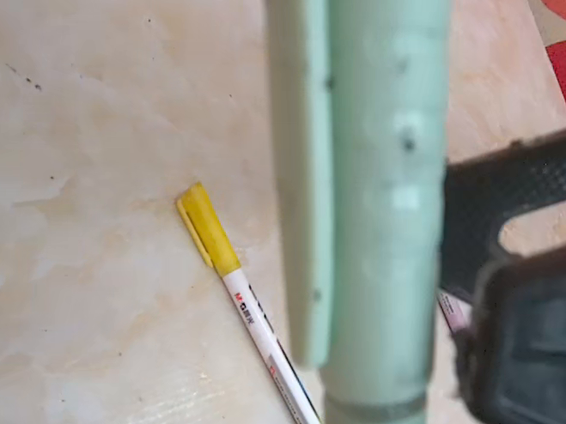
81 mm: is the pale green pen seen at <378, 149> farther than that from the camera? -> no
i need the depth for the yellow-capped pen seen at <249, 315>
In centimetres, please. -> I'd estimate 27.4 cm.
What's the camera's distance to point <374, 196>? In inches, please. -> It's roughly 2.0 in from the lens.
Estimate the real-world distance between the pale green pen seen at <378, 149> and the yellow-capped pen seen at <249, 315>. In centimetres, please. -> Estimated: 23.0 cm.
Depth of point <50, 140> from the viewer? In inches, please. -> Roughly 10.2 in.
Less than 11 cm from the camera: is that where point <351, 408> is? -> yes
